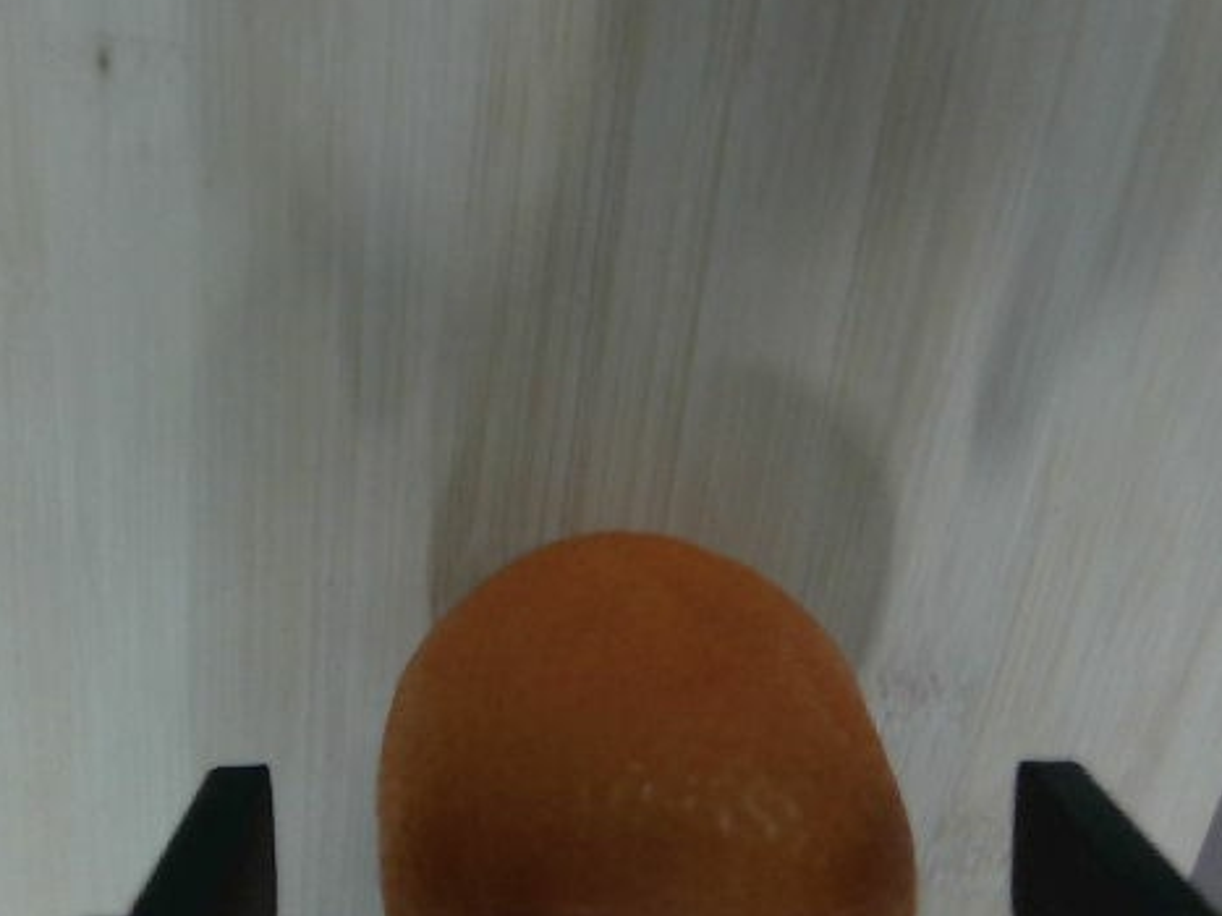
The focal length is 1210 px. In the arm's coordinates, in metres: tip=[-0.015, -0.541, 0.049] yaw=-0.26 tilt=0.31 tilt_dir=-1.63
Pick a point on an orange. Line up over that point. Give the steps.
Orange: at (639, 789)
Going straight down, the gripper lands at: (631, 794)
Error right in the image ≈ -0.002 m
Error up in the image ≈ 0.016 m
Image right, in the arm's axes = (cos(yaw), sin(yaw)) = (cos(-0.26), sin(-0.26)) = (0.966, -0.257)
Image up, in the arm's axes = (-sin(yaw), cos(yaw)) = (0.257, 0.966)
Move = error right × image right + error up × image up = -0.002 × (0.966, -0.257) + 0.016 × (0.257, 0.966) = (0.002, 0.016) m
Target = tip + move = (-0.015, -0.541) + (0.002, 0.016) = (-0.013, -0.525) m
Length of the move = √(0.002² + 0.016²) = 0.016 m
Lined up before moving (within 0.02 m)? 0.016 < 0.02, so yes
